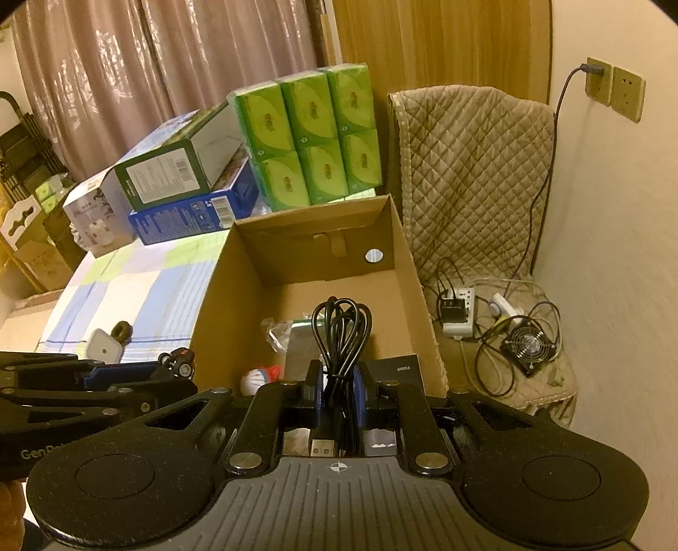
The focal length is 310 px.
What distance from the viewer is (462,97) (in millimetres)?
547

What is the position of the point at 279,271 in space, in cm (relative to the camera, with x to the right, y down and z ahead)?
(-8.7, -3.4, 46.6)

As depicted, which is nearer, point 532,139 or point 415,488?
point 415,488

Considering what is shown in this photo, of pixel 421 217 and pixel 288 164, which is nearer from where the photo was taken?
pixel 288 164

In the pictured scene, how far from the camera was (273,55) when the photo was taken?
111.3 centimetres

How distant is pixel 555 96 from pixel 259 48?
1225mm

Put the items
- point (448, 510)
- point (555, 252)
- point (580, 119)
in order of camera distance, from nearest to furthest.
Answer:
point (448, 510)
point (580, 119)
point (555, 252)

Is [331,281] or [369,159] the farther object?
[369,159]

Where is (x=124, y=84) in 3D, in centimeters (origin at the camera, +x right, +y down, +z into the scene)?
(-110.8, -109.2, 109.5)

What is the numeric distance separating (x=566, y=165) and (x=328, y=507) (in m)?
0.83

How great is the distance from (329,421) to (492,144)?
71.9cm

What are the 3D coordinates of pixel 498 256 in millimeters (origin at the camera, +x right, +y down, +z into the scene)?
(447, -106, 802)

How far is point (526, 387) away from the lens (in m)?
0.61

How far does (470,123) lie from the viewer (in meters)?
0.58

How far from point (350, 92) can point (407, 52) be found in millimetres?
188

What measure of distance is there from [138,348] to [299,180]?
1.390 feet

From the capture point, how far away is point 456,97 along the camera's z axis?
1.800 feet

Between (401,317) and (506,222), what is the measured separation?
1.716ft

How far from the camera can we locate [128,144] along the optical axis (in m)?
1.36

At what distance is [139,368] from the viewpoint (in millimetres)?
157

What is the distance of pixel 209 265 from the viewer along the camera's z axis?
55.9 centimetres

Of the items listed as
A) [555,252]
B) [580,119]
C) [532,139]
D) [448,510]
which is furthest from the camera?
[555,252]

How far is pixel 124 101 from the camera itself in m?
1.17
